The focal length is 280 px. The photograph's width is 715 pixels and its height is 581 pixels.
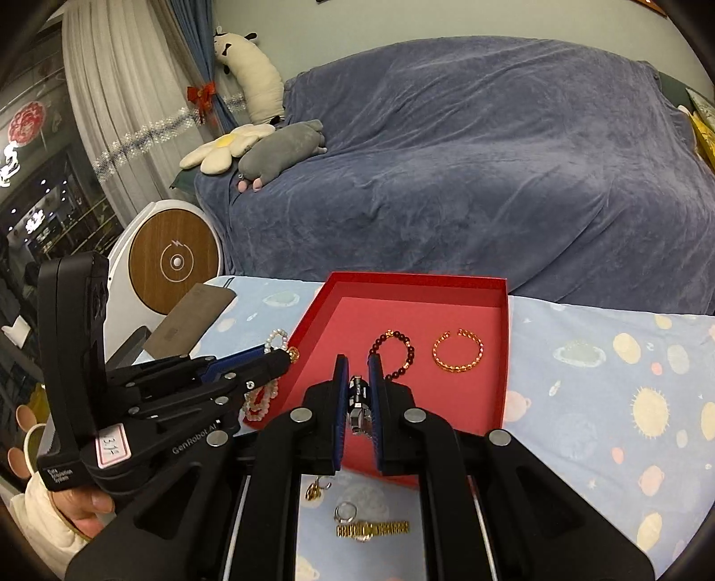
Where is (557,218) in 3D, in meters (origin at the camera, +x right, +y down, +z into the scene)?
(0.514, -0.184, 0.553)

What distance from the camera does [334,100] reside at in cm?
115.8

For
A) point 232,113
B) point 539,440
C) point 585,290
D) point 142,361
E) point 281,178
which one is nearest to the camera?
point 539,440

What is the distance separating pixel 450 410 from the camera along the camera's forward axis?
0.821 feet

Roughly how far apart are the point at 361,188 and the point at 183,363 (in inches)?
29.49

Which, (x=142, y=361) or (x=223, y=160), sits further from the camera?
(x=223, y=160)

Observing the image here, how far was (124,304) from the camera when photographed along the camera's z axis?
2.548 ft

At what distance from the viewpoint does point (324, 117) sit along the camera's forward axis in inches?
47.52

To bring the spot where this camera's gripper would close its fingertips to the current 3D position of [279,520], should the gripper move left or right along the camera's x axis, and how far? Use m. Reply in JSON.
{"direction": "left", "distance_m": 0.017}

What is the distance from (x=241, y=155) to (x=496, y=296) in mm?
1176

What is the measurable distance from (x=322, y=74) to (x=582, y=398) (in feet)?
5.30

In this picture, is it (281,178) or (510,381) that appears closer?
(510,381)

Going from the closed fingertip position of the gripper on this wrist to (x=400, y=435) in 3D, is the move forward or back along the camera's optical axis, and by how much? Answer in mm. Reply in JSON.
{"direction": "back", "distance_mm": 56}

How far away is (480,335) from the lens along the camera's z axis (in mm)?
304

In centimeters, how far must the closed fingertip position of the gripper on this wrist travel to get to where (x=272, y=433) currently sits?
6.6

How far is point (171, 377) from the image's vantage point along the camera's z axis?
14.9cm

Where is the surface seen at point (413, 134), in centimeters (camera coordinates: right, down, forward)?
(21.6, -60.7, 93.8)

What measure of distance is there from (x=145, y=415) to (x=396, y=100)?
1.23 m

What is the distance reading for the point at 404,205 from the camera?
2.455ft

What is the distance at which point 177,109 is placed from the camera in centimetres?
106.4

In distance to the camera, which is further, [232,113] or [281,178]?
[232,113]

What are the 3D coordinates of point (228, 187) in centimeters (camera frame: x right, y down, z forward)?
(-57.6, -45.9, 107.2)

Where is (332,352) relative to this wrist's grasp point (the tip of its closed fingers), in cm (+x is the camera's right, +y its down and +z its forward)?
(-3.4, 4.4, 21.8)

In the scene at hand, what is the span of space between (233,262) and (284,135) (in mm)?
635

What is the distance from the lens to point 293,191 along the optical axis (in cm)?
92.0

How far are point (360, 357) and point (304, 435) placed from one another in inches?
10.29

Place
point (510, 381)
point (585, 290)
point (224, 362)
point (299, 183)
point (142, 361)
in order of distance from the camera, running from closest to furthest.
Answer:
1. point (224, 362)
2. point (510, 381)
3. point (142, 361)
4. point (585, 290)
5. point (299, 183)
